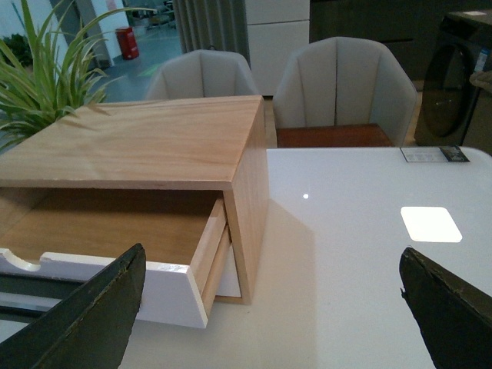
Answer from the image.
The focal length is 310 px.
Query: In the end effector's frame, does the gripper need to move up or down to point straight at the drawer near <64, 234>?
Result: down
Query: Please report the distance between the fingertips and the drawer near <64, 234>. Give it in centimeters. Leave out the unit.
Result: 39.4
